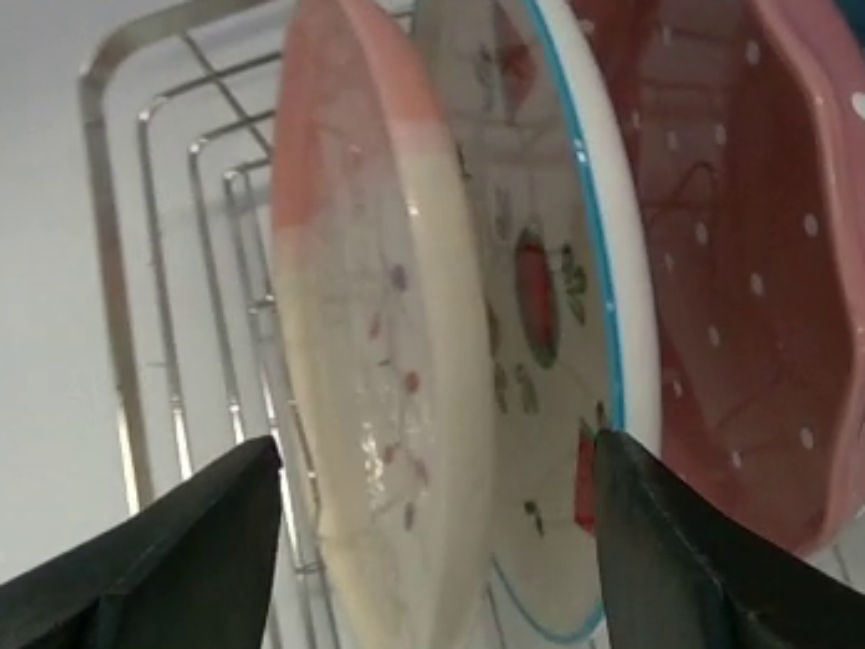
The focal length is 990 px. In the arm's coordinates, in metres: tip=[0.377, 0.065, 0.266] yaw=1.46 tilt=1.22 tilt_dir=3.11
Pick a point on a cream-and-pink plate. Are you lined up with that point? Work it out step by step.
Cream-and-pink plate: pixel (379, 376)
Spot straight below the gripper: (589, 587)
Gap right in the picture ≈ -0.041 m
Gap up in the picture ≈ 0.046 m
Picture right, in the arm's axes = (cos(yaw), sin(yaw)) = (cos(1.46), sin(1.46)) = (0.111, 0.994)
Picture up, in the arm's axes = (-sin(yaw), cos(yaw)) = (-0.994, 0.111)
Move = gap right · picture right + gap up · picture up = -0.041 · (0.111, 0.994) + 0.046 · (-0.994, 0.111) = (-0.050, -0.036) m
Target = tip + move = (0.377, 0.065) + (-0.050, -0.036) = (0.327, 0.029) m
Length of the move = √((-0.050)² + (-0.036)²) = 0.062 m
Lined up (within 0.02 m)? 0.062 ≥ 0.02, so no
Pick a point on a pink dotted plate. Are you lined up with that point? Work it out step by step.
Pink dotted plate: pixel (766, 227)
Spot straight below the gripper: (589, 587)
Gap right in the picture ≈ 0.062 m
Gap up in the picture ≈ 0.073 m
Picture right, in the arm's axes = (cos(yaw), sin(yaw)) = (cos(1.46), sin(1.46)) = (0.111, 0.994)
Picture up, in the arm's axes = (-sin(yaw), cos(yaw)) = (-0.994, 0.111)
Move = gap right · picture right + gap up · picture up = 0.062 · (0.111, 0.994) + 0.073 · (-0.994, 0.111) = (-0.066, 0.070) m
Target = tip + move = (0.377, 0.065) + (-0.066, 0.070) = (0.311, 0.135) m
Length of the move = √((-0.066)² + 0.070²) = 0.096 m
Lined up (within 0.02 m)? 0.096 ≥ 0.02, so no
